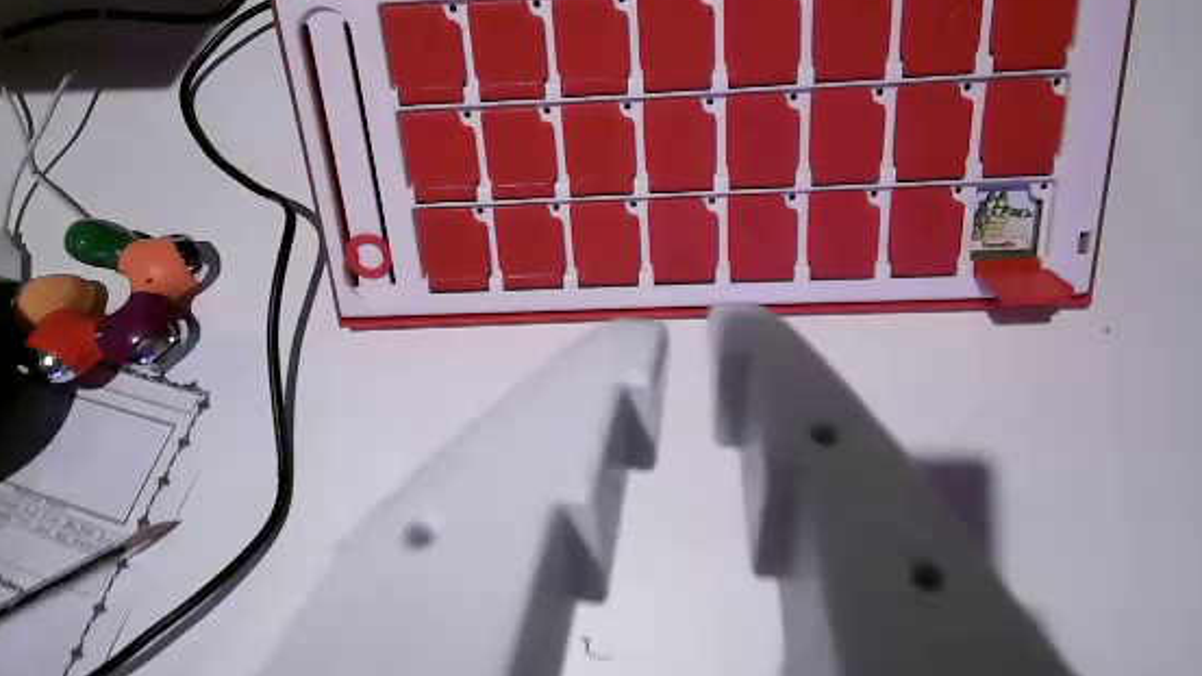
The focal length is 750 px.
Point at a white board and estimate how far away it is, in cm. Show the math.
Location: (1113, 83)
Endpoints: (281, 41), (1129, 41)
Apparent span = 1129 - 281 = 848 px
Actual span ≈ 30.3 cm
Distance from the camera = focal length · actual span / apparent span = 750 · 30.3 / 848 = 26.8 cm
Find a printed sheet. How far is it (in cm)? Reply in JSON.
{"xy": [77, 496], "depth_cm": 30.3}
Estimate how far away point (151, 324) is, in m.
0.32
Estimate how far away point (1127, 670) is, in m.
0.25
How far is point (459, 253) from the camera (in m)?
0.30
